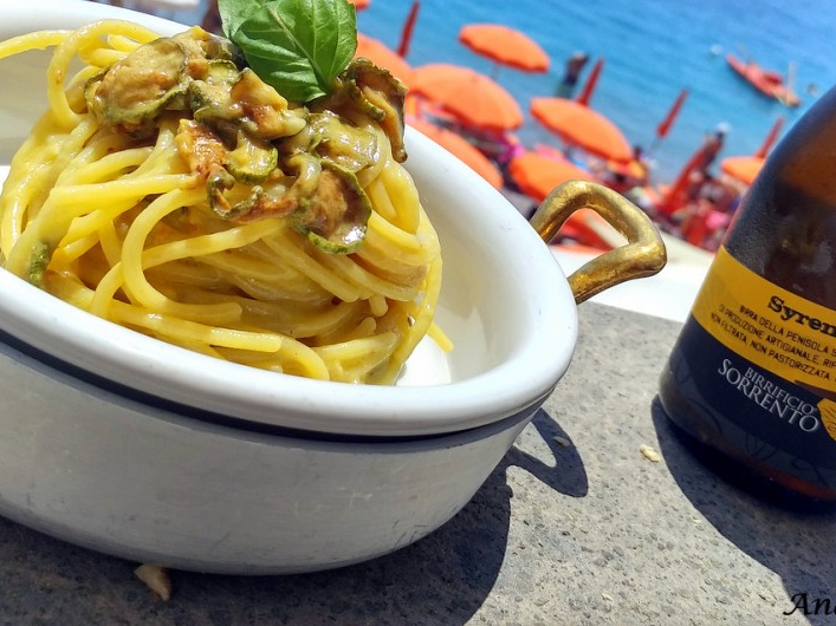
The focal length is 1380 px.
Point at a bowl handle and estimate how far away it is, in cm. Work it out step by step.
Location: (621, 220)
Edge pixels: (549, 194), (652, 274)
Size in pixels = √((652 − 549)² + (274 − 194)²) = 130 px
Actual size ≈ 3.4 cm
Distance from the camera = focal length × actual size ÷ size in pixels = 1380 × 3.4 ÷ 130 = 36.1 cm
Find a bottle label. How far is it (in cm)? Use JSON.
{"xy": [803, 379], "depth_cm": 37.6}
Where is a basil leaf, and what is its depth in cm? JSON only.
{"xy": [289, 27], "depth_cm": 32.4}
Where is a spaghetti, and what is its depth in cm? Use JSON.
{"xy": [219, 204], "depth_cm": 30.6}
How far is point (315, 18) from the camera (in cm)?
32.5
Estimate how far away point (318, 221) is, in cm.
31.5
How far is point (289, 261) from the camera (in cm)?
33.2
